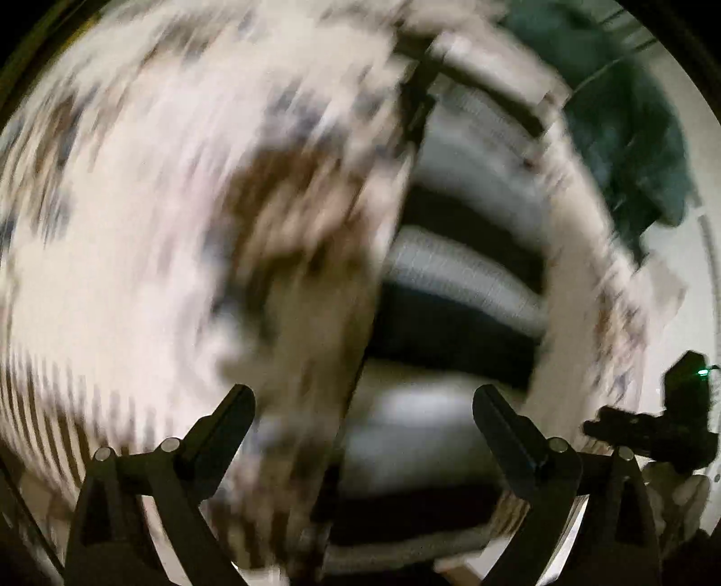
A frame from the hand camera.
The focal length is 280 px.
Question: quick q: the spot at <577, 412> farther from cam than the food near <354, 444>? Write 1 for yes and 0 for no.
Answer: I don't see the food anywhere in the frame.

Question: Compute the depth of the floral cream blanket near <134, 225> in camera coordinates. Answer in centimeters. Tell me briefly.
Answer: The depth of the floral cream blanket near <134, 225> is 20.4 cm.

